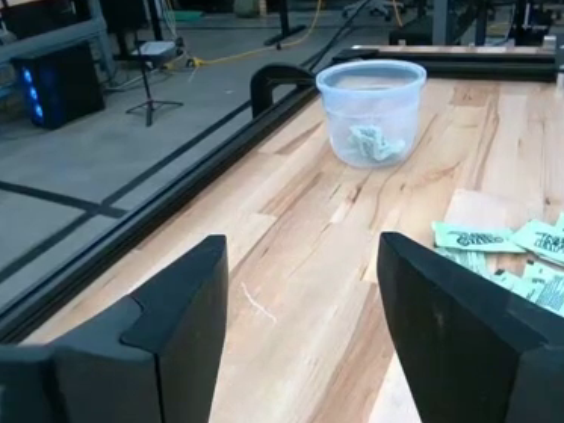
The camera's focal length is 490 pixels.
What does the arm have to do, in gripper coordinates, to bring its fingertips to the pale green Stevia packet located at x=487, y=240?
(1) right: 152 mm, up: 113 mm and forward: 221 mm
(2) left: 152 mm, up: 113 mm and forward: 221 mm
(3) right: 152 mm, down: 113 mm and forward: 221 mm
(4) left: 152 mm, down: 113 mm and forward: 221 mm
3
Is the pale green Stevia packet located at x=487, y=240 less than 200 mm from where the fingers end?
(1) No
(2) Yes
1
